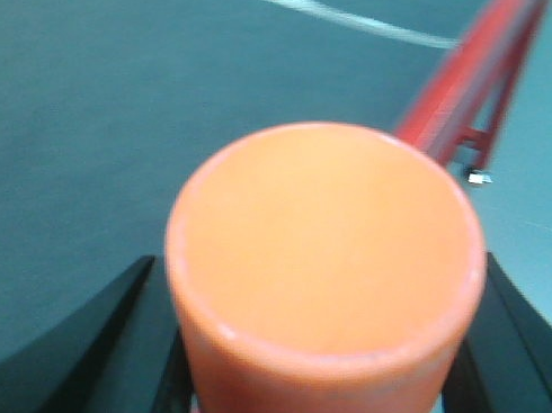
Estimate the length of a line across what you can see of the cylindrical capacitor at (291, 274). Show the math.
Real size ≈ 4.6 cm
Endpoints: (167, 274), (484, 274)
Size in pixels = 484 - 167 = 317 px
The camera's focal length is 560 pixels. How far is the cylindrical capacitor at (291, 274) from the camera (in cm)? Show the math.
Distance = focal length * real size / size in pixels = 560 * 4.6 / 317 = 8.1 cm
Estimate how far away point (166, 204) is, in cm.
46.8
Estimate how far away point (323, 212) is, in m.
0.092
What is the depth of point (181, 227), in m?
0.087
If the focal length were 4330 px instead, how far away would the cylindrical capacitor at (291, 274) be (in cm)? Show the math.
Distance = focal length * real size / size in pixels = 4330 * 4.6 / 317 = 62.8 cm
